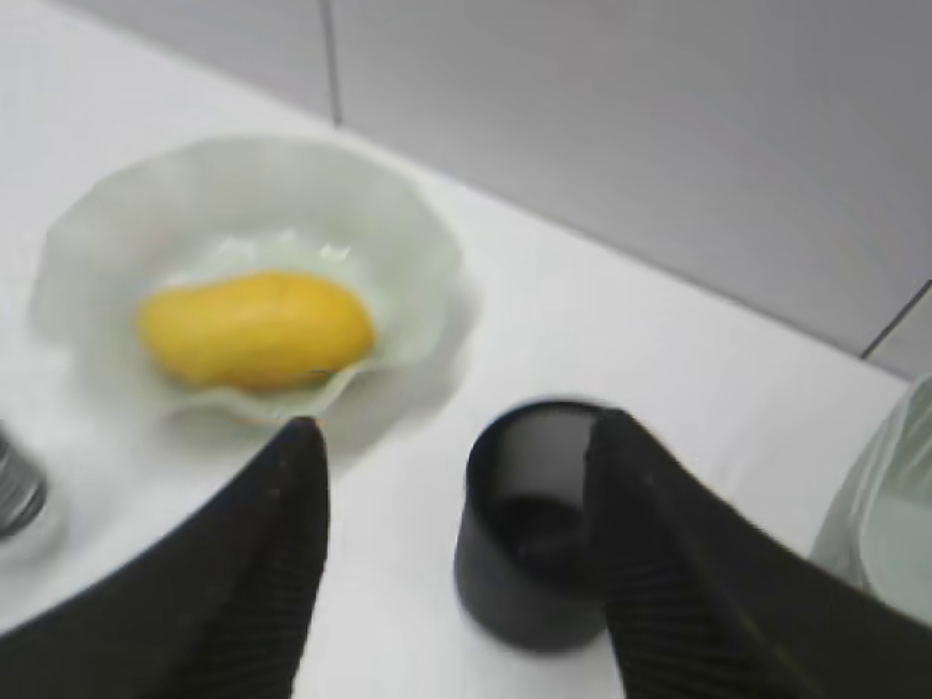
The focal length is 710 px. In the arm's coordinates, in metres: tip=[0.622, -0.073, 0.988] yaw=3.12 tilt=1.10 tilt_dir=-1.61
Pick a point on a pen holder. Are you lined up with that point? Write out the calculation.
Pen holder: at (532, 523)
Going straight down, the gripper lands: below the image
Error right in the image ≈ 0.041 m
Error up in the image ≈ 0.073 m
Image right, in the arm's axes = (cos(yaw), sin(yaw)) = (cos(3.12), sin(3.12)) = (-1.000, 0.022)
Image up, in the arm's axes = (-sin(yaw), cos(yaw)) = (-0.022, -1.000)
Move = error right * image right + error up * image up = 0.041 * (-1.000, 0.022) + 0.073 * (-0.022, -1.000) = (-0.043, -0.072) m
New position = tip + move = (0.622, -0.073) + (-0.043, -0.072) = (0.579, -0.145) m
Distance to move = sqrt((-0.043)^2 + (-0.072)^2) = 0.084 m
Lined up (within 0.02 m)? 0.084 >= 0.02, so no
